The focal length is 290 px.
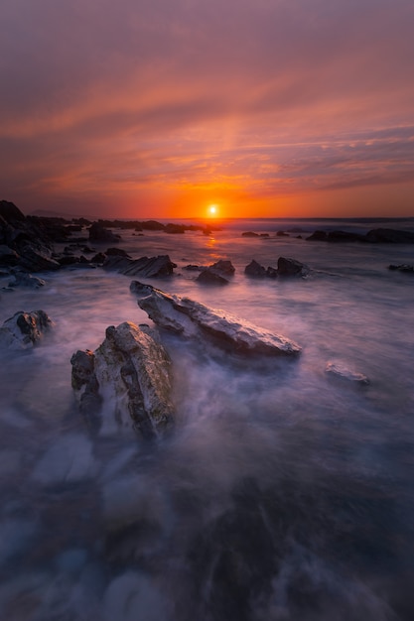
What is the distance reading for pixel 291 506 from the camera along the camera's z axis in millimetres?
2734

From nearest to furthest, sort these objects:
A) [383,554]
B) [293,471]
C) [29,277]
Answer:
[383,554] → [293,471] → [29,277]

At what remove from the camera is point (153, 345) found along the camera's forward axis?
4.61 m

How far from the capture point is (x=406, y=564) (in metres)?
2.30

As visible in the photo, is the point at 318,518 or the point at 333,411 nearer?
the point at 318,518

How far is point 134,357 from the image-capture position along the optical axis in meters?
4.04

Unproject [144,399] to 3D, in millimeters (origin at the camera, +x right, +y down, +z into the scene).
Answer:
(-763, 1084, 3598)

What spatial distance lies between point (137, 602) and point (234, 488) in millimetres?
1163

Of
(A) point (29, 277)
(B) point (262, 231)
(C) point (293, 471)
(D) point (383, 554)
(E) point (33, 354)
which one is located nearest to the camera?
(D) point (383, 554)

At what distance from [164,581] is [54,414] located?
2.47 meters

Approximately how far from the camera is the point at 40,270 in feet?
45.9

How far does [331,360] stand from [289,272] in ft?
28.4

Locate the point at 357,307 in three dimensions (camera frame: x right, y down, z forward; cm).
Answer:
(464, -11, 907)

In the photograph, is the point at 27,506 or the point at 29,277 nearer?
the point at 27,506

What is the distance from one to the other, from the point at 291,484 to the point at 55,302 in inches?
347

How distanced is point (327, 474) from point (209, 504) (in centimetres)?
125

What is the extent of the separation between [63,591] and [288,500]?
6.38 ft

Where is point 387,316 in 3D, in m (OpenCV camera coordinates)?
(4.95, 0.18, 8.08)

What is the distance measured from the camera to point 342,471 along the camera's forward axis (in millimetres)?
3080

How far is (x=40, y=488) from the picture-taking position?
2873mm

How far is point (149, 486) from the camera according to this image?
290 cm

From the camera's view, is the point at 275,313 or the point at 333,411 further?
the point at 275,313

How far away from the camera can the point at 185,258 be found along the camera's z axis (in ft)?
66.2
